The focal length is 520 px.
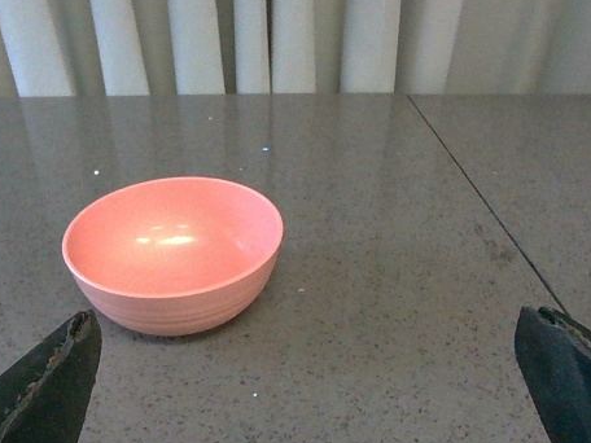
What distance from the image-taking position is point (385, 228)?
1.407 feet

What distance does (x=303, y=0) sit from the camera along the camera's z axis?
650mm

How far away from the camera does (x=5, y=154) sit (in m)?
0.542

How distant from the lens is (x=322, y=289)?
0.361 m

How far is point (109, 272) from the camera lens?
348 millimetres

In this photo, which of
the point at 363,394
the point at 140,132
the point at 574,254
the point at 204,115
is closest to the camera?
the point at 363,394

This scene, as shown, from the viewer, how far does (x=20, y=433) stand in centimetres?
6.9

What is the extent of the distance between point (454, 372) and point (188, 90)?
555 mm

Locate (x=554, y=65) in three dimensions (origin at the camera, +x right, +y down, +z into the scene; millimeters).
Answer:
(366, -222, 755)

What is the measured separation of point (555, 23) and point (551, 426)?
0.767m

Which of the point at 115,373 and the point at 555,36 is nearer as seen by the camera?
the point at 115,373

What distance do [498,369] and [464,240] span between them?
0.132 metres

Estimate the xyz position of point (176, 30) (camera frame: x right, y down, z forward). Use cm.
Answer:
(-16.0, -25.8, 67.7)

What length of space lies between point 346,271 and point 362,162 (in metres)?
0.184

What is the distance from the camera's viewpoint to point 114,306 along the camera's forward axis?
284 millimetres

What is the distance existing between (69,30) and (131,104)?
0.148 meters

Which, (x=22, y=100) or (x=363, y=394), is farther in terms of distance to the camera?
(x=22, y=100)

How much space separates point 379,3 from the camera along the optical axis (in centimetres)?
65.3

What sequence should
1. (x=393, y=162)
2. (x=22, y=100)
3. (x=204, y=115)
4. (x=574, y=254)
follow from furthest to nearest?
(x=22, y=100)
(x=204, y=115)
(x=393, y=162)
(x=574, y=254)

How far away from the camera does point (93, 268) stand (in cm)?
33.4

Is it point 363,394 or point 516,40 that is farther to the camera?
point 516,40

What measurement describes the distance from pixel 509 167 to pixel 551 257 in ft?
0.501

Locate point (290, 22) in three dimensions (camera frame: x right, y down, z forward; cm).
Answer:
(-0.6, -25.9, 66.4)
